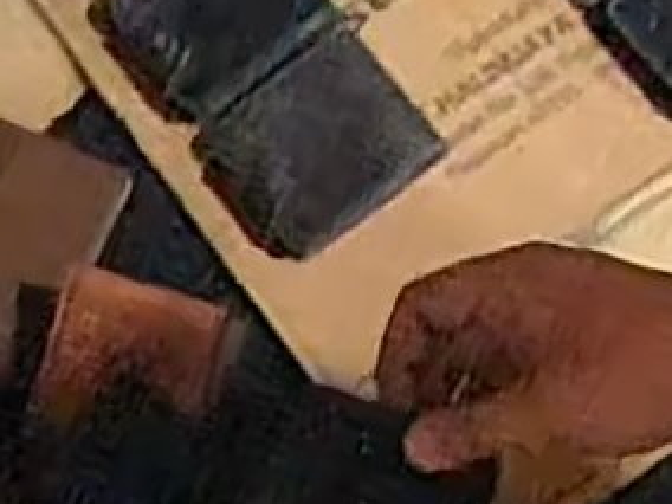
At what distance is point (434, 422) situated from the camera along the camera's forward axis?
53.6 cm

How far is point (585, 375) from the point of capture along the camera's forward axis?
527mm

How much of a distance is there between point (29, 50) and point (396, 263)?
251mm

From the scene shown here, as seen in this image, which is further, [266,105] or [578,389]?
[266,105]

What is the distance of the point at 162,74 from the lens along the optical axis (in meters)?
0.89

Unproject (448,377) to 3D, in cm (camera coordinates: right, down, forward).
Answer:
(4.1, 4.6, 54.8)

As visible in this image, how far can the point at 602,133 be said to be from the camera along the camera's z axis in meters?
0.87

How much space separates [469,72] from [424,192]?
0.08 m

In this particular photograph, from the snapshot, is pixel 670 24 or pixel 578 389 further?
pixel 670 24

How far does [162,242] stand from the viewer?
33.93 inches

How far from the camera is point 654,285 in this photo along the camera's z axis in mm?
538

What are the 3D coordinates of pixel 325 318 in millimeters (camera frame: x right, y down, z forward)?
(-6, 37, 841)

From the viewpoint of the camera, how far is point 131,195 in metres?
0.87

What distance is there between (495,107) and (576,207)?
0.247 ft

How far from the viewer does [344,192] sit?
2.848ft

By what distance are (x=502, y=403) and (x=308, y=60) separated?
0.39 meters

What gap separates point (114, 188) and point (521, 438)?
0.40 m

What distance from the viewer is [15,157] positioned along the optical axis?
0.88m

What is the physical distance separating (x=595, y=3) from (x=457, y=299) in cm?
39.2

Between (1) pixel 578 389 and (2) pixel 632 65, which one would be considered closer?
(1) pixel 578 389

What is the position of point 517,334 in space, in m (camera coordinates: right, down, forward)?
(0.065, 0.030, 0.539)
